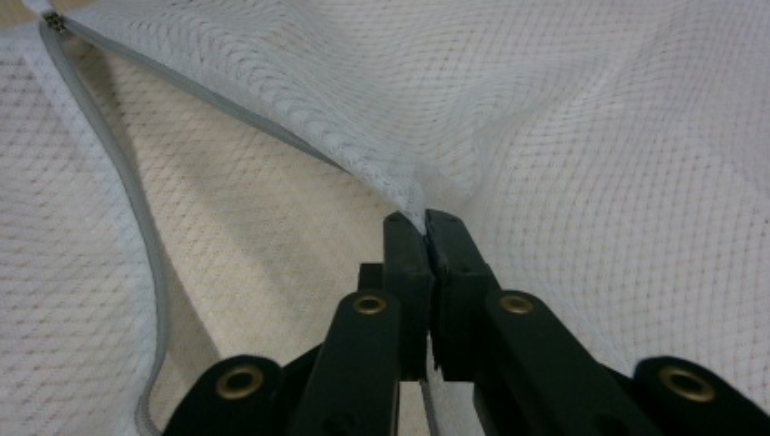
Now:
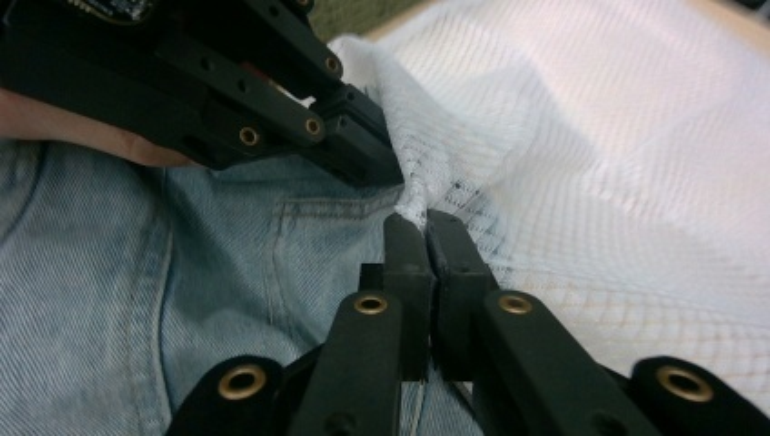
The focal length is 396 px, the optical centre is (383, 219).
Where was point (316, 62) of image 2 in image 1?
moved
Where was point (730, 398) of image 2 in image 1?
on the gripper
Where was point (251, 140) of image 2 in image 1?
moved
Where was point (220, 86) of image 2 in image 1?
moved
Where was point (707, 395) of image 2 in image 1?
on the gripper
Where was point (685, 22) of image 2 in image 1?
out of view
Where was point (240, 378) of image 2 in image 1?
on the gripper
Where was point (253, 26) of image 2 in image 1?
out of view
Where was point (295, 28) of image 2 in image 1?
moved
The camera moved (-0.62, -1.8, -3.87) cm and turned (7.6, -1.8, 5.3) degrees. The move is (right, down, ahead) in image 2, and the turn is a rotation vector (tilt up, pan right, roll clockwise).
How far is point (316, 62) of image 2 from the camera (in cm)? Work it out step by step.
In image 1: it moved, so can't triangulate
Depth by eye: about 12.4 cm
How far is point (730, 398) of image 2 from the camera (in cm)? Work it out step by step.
In image 1: it moves with the camera, so can't triangulate
Depth by eye: about 5.3 cm
